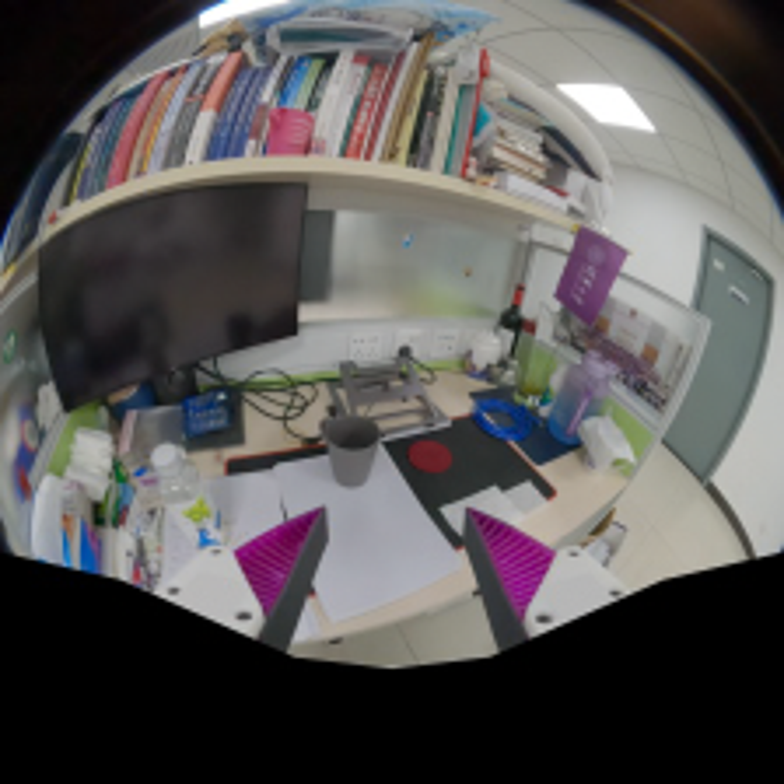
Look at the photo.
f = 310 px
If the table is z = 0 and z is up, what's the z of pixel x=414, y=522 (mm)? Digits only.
0
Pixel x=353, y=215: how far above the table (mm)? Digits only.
404
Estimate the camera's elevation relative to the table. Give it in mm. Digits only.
418
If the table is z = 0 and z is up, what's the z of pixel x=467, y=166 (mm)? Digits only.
533
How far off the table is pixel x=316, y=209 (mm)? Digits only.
415
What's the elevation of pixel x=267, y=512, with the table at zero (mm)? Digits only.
0
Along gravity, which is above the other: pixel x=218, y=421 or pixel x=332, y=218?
pixel x=332, y=218
